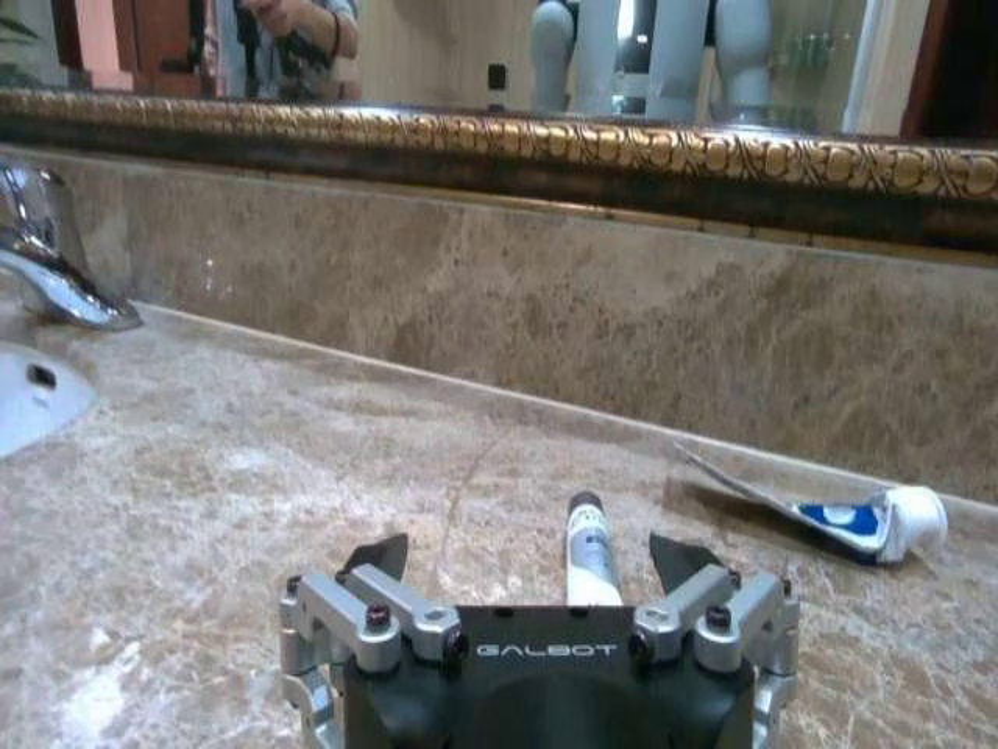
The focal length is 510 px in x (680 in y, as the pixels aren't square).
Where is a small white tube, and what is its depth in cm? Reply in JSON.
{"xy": [587, 545], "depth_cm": 26.0}
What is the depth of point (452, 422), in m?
0.409
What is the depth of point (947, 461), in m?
0.357
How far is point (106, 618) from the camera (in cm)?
22.2
